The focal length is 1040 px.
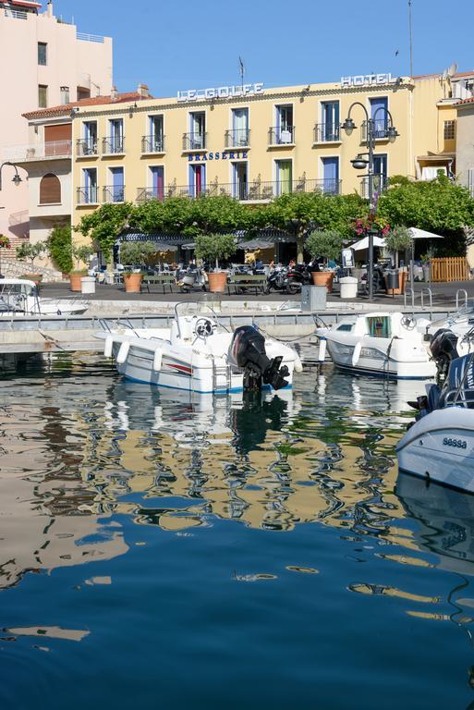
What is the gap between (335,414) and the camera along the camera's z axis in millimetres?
17297

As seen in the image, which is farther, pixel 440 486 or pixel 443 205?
pixel 443 205

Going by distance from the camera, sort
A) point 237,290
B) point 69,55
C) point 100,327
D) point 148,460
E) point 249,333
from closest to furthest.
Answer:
point 148,460
point 249,333
point 100,327
point 237,290
point 69,55

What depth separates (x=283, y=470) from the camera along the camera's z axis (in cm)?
1259

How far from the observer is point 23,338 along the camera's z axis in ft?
78.4

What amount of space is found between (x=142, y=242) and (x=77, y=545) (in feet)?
131

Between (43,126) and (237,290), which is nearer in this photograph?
(237,290)

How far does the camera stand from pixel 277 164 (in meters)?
56.6

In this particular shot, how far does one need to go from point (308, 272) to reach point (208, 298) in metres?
18.2

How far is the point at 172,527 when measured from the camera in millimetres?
9711

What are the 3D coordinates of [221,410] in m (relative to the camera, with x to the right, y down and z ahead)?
(-0.27, 0.95, 18.00)

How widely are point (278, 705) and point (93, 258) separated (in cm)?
5522

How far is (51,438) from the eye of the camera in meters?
14.9

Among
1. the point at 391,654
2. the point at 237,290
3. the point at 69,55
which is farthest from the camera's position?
the point at 69,55

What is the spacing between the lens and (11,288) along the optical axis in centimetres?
2981

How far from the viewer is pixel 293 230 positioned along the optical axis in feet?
176

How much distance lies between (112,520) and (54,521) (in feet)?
1.80

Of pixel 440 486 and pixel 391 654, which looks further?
pixel 440 486

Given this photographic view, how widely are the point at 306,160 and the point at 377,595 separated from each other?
49424mm

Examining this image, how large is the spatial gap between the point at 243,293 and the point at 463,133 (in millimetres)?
18610

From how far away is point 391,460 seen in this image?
13.1 meters

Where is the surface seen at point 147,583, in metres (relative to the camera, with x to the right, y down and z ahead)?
(-0.69, 1.75, 7.95)

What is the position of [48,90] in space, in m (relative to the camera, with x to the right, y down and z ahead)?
(-13.00, -18.26, 71.62)
